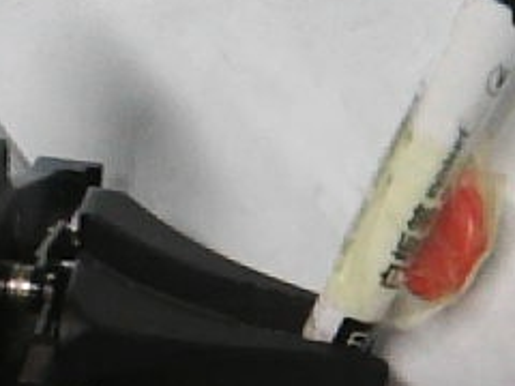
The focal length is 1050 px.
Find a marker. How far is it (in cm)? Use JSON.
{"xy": [498, 18], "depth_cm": 19.3}
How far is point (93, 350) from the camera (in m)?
0.200
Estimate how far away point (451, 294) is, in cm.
23.0
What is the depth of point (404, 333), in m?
0.251
